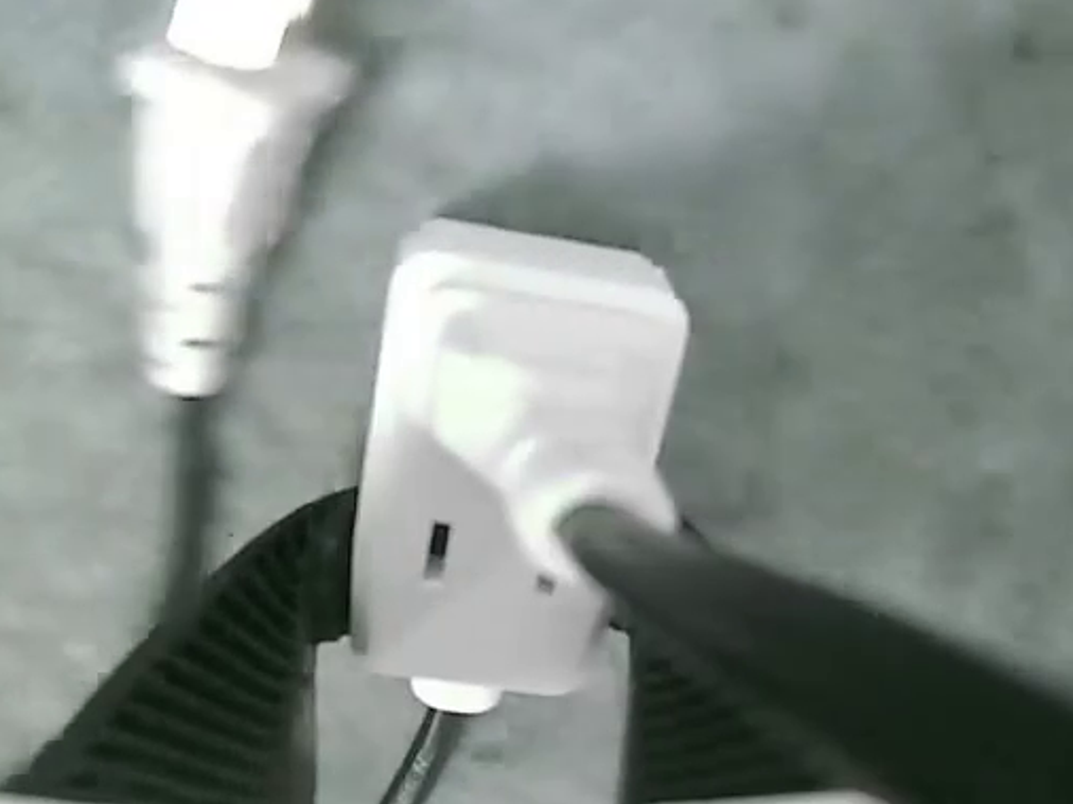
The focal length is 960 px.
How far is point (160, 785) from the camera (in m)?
0.080
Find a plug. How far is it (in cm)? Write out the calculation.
Pixel: (234, 92)
Edges: (123, 85), (302, 163)
Apparent span = sqrt((302 - 123)^2 + (163 - 85)^2) = 195 px
Actual span ≈ 2.4 cm
Depth = focal length * actual span / apparent span = 960 * 2.4 / 195 = 11.8 cm
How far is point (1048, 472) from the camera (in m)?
0.130
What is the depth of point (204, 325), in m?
0.127
